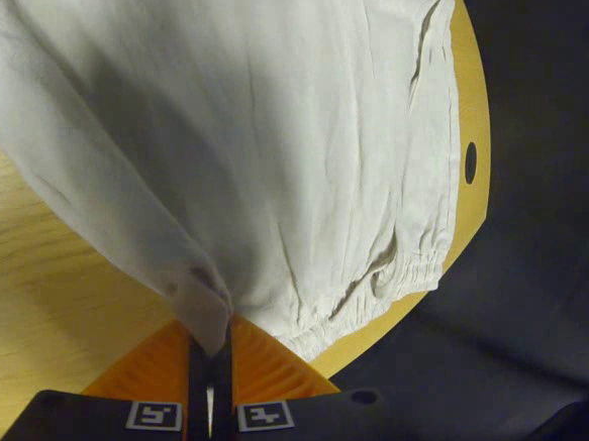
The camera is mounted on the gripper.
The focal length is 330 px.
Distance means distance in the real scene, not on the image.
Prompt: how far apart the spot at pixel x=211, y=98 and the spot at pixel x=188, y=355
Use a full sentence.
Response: The distance from the spot at pixel x=211, y=98 to the spot at pixel x=188, y=355 is 0.113 meters.

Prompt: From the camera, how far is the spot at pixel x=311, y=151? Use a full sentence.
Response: In camera coordinates, the spot at pixel x=311, y=151 has a depth of 0.157 meters.

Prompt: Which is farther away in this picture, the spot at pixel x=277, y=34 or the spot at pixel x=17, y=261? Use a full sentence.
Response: Comparing the spot at pixel x=277, y=34 with the spot at pixel x=17, y=261, the object at greater depth is the spot at pixel x=277, y=34.

